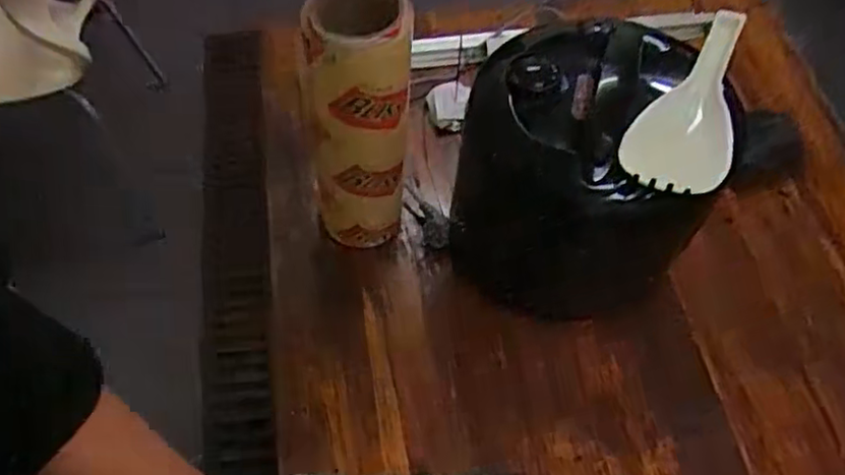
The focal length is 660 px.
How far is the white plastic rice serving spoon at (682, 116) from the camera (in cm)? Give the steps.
Opposite edges: (746, 15), (626, 173)
Actual size parallel to the image plane ~ 18.4 cm
Apparent size = sqrt((746 - 626)**2 + (173 - 15)**2) = 198 px
Distance = focal length * actual size / apparent size = 660 * 18.4 / 198 = 61.3 cm
